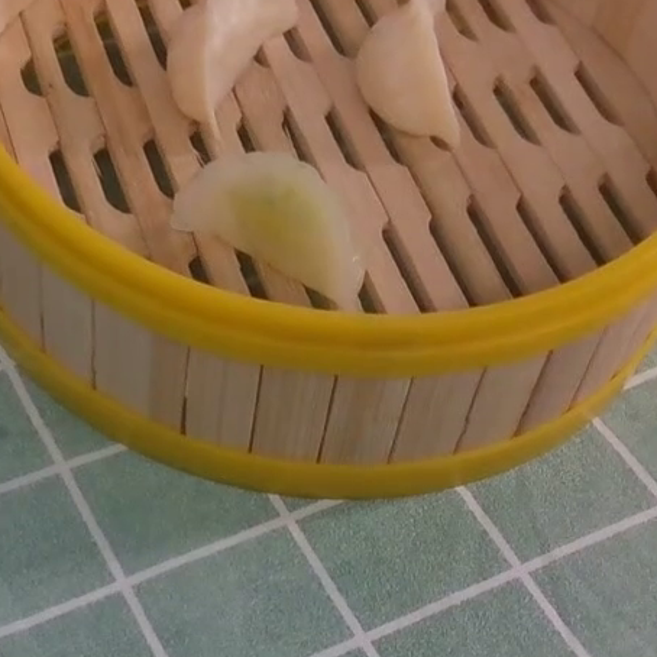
Edge to edge, the dumpling at [255, 198] spans 3 cm.
The depth of the dumpling at [255, 198] is 35 cm.
Measured along its longest side, the dumpling at [255, 198] is about 5 cm.
